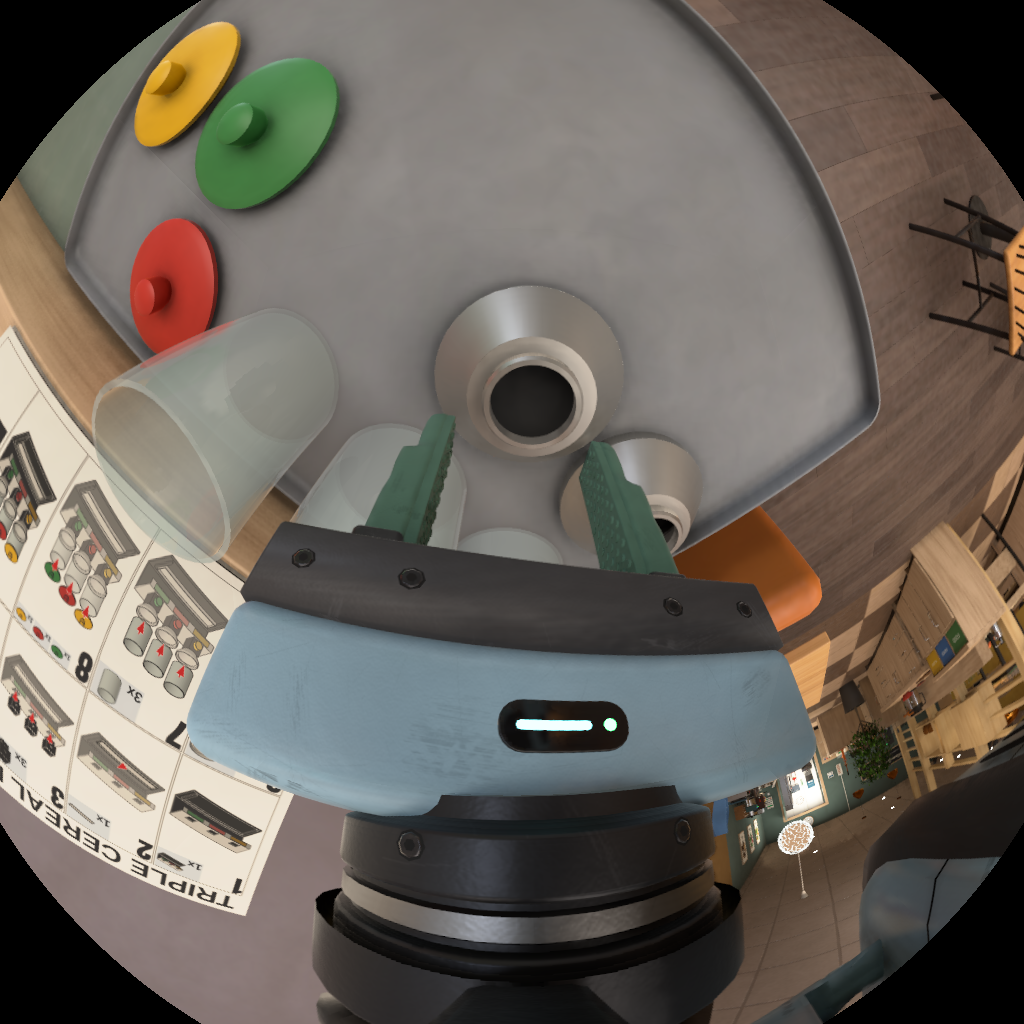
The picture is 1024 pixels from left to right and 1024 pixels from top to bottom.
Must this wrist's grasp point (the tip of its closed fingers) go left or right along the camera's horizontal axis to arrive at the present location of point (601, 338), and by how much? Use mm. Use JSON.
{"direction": "right", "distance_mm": 42}

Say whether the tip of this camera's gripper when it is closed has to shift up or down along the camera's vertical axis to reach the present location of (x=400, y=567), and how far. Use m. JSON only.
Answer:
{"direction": "down", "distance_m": 0.037}

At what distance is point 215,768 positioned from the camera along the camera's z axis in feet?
0.469

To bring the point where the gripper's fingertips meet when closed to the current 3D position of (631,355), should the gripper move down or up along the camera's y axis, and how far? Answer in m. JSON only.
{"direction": "up", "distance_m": 0.065}

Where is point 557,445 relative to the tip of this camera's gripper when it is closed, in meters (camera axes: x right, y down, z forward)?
(0.020, -0.008, 0.035)

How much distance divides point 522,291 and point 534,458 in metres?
0.092

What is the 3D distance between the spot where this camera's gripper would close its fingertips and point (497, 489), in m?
0.104

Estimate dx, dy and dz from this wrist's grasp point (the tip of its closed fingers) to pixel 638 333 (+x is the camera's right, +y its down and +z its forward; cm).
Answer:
(6.9, -7.5, 3.1)

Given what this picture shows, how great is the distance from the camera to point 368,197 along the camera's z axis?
130 millimetres

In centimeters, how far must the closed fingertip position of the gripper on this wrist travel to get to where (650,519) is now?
6.4

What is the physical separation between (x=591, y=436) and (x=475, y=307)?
0.098 metres

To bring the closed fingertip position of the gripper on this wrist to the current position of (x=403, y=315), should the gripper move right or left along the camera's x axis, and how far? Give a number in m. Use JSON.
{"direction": "left", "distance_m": 0.065}

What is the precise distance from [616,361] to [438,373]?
97mm

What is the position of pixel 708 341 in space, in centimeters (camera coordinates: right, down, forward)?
(11.9, -10.4, 18.0)

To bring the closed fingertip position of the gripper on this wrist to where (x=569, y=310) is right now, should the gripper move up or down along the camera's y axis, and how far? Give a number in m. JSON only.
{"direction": "up", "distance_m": 0.073}

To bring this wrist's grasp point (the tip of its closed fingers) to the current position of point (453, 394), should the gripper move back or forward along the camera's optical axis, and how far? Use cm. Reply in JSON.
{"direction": "forward", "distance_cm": 2.9}

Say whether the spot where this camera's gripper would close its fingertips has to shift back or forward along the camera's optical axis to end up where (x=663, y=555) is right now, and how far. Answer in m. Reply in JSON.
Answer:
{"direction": "back", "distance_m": 0.053}

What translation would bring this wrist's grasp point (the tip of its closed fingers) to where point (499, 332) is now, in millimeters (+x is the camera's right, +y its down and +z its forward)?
(-9, -56, 4)

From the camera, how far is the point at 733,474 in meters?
0.240

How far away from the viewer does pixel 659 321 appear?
0.176 metres
